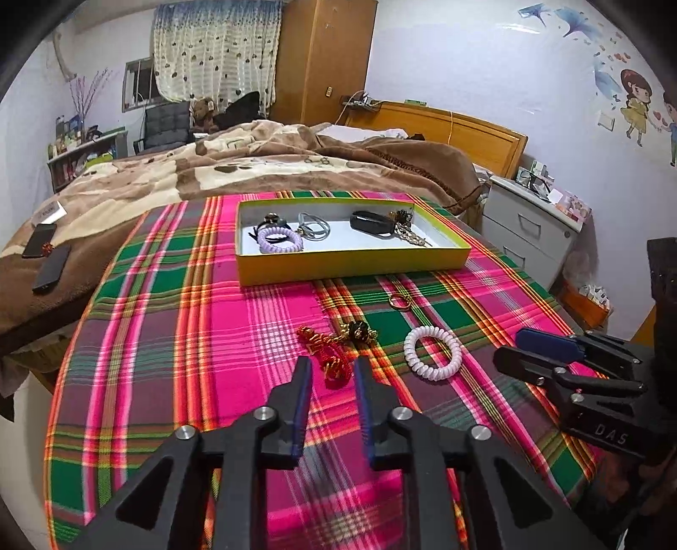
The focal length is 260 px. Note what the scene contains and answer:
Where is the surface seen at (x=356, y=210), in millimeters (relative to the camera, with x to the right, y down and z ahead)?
(31, -132, 383)

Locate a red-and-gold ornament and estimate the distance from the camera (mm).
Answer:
(328, 351), 188 mm

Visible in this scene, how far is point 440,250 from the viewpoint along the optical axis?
11.15 inches

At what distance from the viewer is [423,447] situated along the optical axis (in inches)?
2.41

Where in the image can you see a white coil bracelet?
(432, 352)

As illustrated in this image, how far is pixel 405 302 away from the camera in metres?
0.251

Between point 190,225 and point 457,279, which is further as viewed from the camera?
point 190,225

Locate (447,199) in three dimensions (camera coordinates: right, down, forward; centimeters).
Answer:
(38.9, -33.6, 80.1)

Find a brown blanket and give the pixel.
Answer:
(254, 161)

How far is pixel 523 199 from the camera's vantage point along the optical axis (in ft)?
2.362

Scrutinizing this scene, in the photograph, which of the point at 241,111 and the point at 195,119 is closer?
the point at 195,119

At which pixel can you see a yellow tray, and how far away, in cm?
(351, 265), 25.9 cm

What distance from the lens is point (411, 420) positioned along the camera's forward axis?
0.073 meters

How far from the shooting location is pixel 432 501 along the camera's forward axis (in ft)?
0.139

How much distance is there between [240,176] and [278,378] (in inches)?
27.76

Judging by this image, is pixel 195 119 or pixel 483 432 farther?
pixel 195 119

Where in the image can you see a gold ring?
(400, 301)

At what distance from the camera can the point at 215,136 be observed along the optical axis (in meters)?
1.148

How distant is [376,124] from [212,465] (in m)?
2.109

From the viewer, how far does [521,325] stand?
24.6cm

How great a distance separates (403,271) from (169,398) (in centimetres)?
26.1

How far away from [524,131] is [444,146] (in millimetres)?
598
